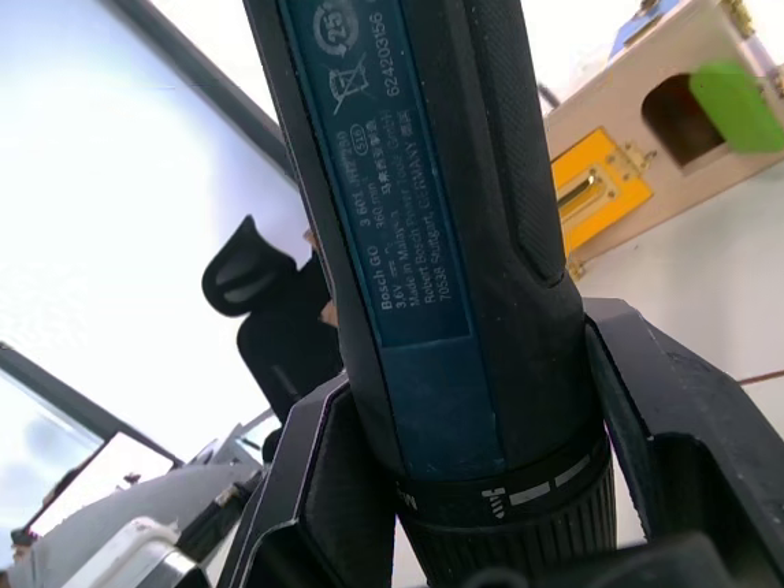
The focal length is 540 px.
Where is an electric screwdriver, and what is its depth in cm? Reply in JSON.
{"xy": [408, 112], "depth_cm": 5.9}
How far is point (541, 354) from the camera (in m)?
0.068
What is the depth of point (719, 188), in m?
0.413
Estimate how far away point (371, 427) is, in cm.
7.4
